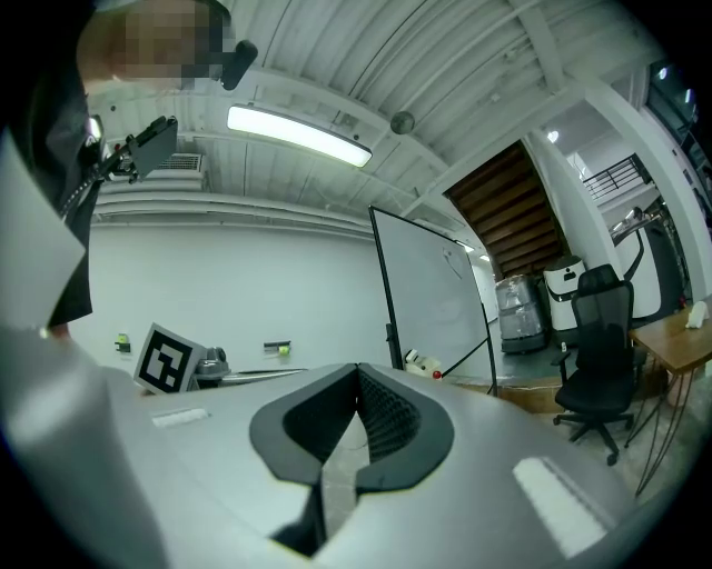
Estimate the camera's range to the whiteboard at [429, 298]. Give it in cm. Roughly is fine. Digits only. 84
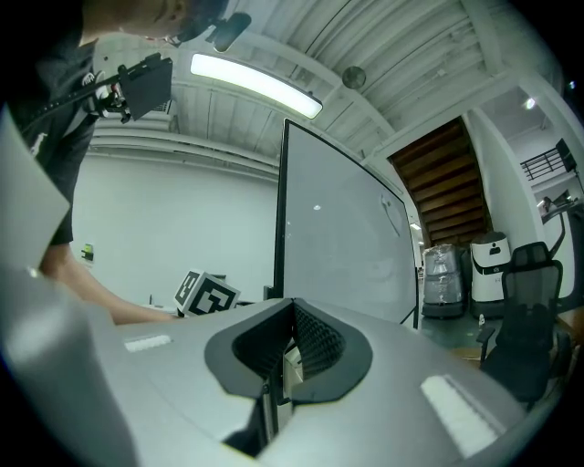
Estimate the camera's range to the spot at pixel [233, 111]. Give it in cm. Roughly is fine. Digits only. 127
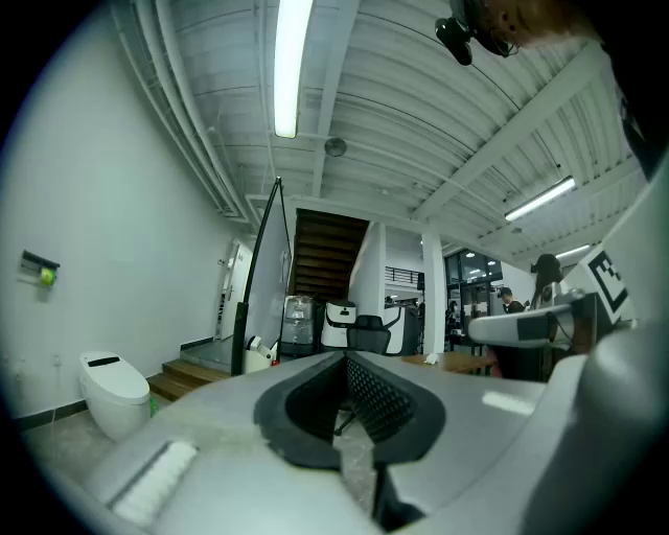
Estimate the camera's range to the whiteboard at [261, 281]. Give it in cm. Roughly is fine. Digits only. 65
